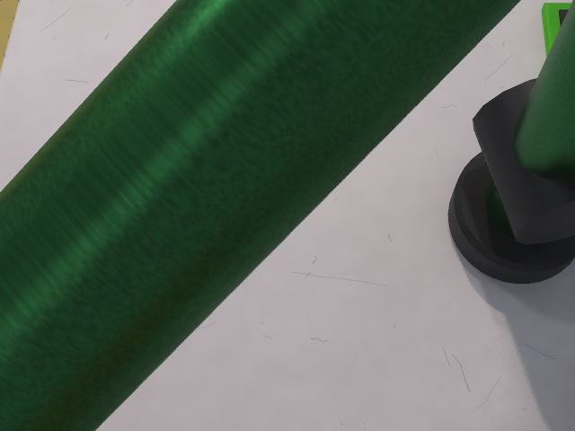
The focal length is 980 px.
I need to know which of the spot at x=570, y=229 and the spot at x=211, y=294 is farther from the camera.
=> The spot at x=570, y=229
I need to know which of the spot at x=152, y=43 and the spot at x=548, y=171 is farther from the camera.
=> The spot at x=548, y=171
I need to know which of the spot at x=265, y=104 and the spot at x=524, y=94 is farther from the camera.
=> The spot at x=524, y=94
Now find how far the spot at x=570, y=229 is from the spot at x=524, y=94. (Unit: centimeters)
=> Around 9 cm
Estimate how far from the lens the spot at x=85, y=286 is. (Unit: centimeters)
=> Around 21 cm
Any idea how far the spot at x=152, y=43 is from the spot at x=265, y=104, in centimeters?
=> Around 3 cm
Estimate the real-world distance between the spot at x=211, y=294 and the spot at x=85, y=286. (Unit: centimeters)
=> Around 3 cm
